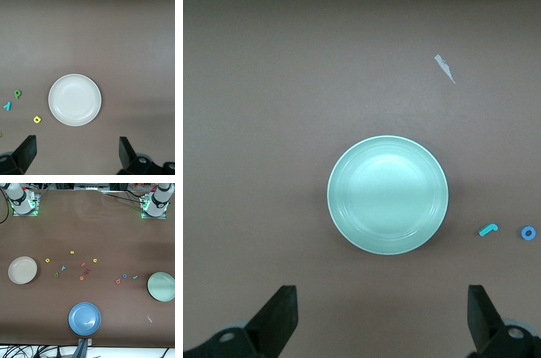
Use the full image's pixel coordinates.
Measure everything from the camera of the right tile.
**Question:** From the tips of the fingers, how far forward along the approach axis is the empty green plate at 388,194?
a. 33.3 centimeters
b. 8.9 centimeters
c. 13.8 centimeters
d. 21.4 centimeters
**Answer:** a.

